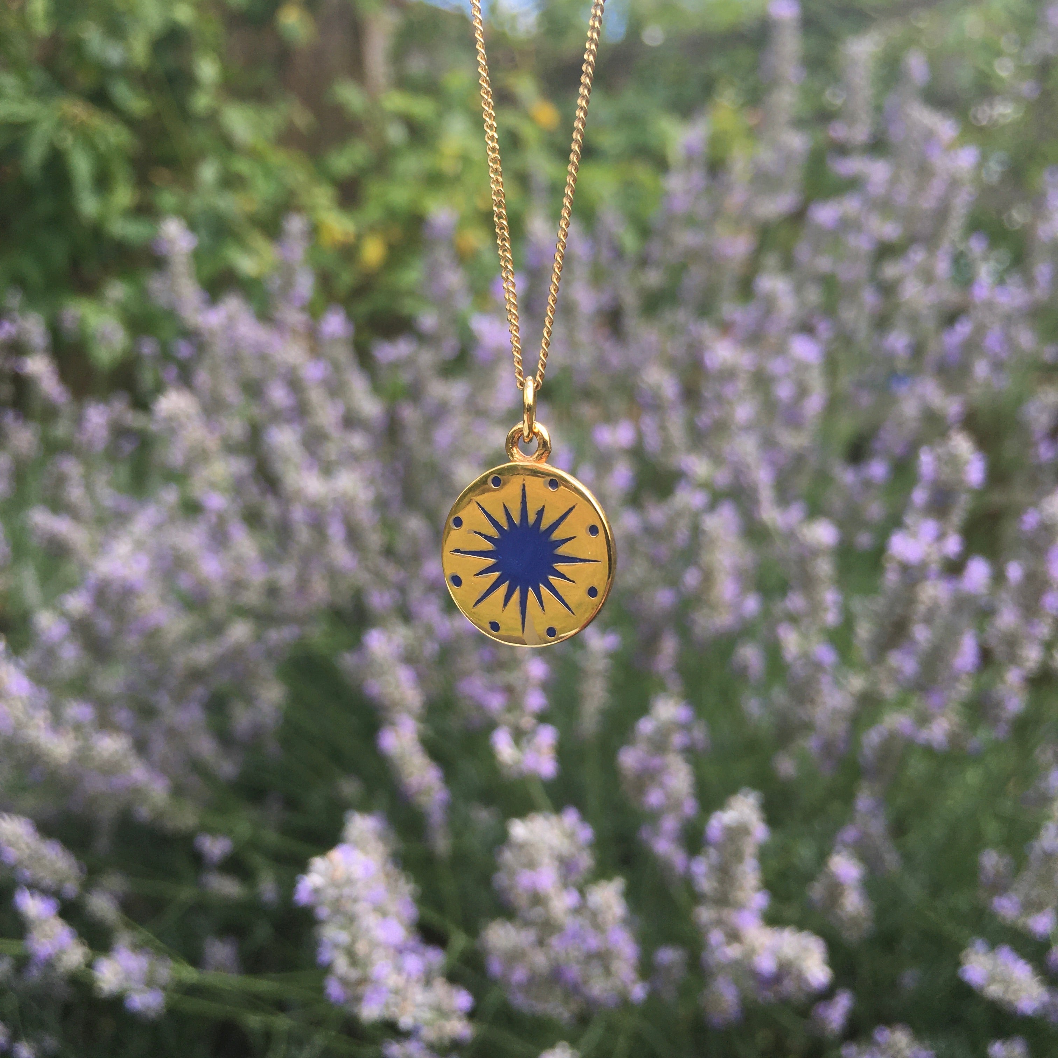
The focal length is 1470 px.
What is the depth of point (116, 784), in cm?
16.7
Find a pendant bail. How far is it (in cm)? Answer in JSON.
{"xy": [529, 409], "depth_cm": 13.1}
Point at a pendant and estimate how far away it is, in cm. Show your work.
Location: (528, 548)
Edge pixels: (526, 381), (534, 646)
Size in the image = sqrt((534 - 526)**2 + (646 - 381)**2) = 265 px
Real size ~ 2.3 cm
Distance from the camera = focal length * real size / size in the image = 1470 * 2.3 / 265 = 12.8 cm
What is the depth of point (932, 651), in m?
0.158
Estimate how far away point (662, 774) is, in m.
0.159
